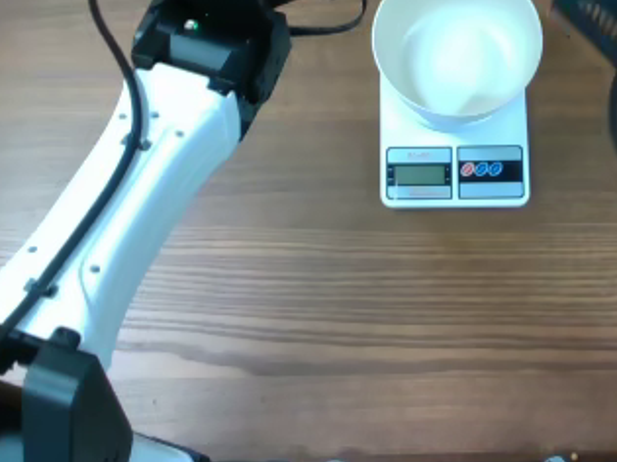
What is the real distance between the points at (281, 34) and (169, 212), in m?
0.135
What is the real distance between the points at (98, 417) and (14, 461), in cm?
5.1
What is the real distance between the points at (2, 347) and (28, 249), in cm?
4.9
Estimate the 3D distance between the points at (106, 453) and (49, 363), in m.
0.073
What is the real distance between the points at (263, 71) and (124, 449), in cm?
22.9
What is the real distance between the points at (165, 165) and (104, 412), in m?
0.131
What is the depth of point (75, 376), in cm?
40.3
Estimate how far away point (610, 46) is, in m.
0.520
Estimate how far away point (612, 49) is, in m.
0.520
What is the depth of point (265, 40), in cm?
55.2
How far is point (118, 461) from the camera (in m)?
0.472
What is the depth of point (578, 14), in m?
0.521
